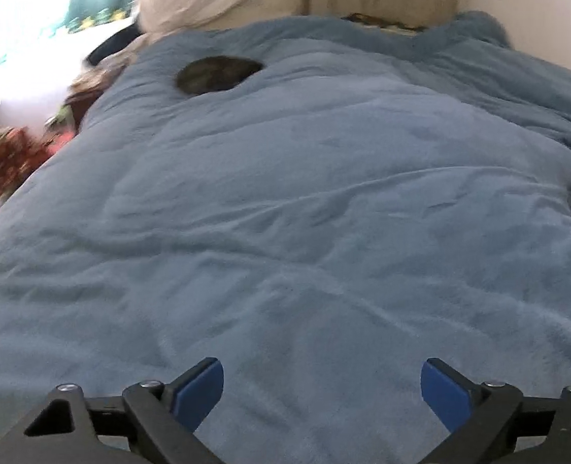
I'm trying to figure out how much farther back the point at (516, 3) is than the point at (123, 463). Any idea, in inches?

41.7 inches

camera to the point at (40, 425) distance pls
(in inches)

2.8 inches

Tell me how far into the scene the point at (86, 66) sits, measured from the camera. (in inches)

60.1 inches

